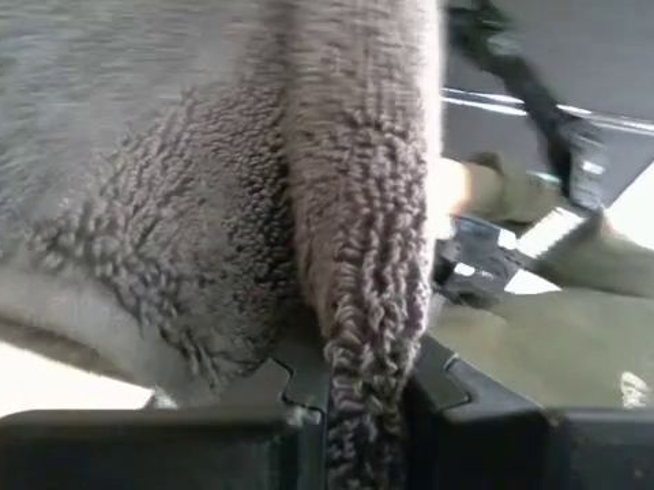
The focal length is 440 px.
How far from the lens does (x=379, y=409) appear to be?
71 millimetres

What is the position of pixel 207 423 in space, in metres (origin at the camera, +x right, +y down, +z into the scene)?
(-0.009, 0.014, 0.034)

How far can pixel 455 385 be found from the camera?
2.58 inches

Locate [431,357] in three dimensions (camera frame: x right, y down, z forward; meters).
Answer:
(0.018, 0.019, 0.075)

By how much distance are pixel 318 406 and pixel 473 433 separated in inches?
0.79

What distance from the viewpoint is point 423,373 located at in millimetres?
69

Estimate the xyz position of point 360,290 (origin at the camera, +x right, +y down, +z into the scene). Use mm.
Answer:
(6, 8, 81)

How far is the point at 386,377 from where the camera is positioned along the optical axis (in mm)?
73

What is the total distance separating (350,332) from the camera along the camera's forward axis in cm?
7.9

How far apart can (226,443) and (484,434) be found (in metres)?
0.028

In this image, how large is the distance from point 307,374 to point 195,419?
1.34 inches

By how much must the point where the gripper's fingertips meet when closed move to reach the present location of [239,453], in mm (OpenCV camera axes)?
(-13, -3, -75)

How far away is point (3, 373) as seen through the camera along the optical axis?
158 mm

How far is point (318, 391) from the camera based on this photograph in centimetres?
6.2

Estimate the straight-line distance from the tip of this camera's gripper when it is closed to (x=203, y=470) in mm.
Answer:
77

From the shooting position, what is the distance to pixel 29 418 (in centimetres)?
3.4

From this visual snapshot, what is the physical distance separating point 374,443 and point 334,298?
25 millimetres

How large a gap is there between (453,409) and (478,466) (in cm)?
1.2

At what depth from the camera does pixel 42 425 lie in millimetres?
33
